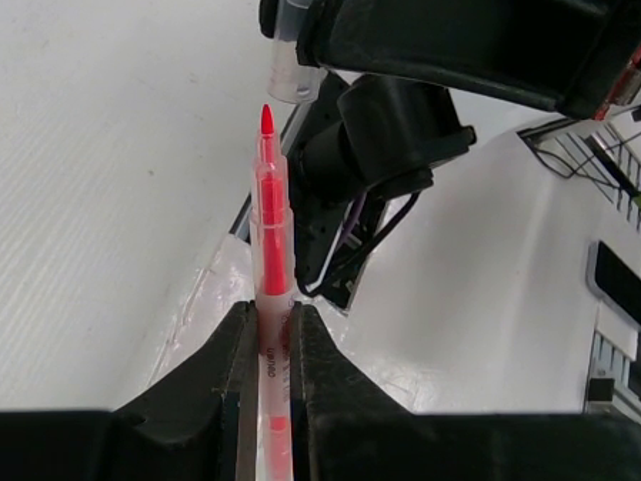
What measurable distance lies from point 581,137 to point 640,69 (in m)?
0.746

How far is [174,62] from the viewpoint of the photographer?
1.414 feet

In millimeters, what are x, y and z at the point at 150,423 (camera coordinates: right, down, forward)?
(-22, 24, 70)

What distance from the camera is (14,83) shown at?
354 mm

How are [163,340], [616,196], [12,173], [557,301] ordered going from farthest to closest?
[616,196] > [557,301] > [163,340] > [12,173]

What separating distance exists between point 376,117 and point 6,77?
241 millimetres

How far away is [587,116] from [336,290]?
35.1 centimetres

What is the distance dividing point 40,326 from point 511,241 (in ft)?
1.681

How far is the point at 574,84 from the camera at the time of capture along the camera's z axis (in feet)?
0.462

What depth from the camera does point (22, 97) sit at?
0.354 metres

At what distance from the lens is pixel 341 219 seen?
0.494 meters

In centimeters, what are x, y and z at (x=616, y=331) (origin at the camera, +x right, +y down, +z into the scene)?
(39.9, 12.4, 76.1)

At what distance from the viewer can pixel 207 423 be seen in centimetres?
6.9

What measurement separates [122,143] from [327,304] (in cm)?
20.7

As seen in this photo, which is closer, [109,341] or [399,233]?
[109,341]

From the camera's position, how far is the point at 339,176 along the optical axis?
1.446 feet

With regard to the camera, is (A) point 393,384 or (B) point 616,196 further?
(B) point 616,196

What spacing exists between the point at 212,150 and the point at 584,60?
333 millimetres

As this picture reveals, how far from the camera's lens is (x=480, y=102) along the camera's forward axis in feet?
1.292

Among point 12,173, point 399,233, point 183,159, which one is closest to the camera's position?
point 12,173

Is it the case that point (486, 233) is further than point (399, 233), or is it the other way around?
point (486, 233)

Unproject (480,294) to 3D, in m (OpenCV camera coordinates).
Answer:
(0.170, 0.058, 0.599)

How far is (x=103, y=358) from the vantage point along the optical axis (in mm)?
351
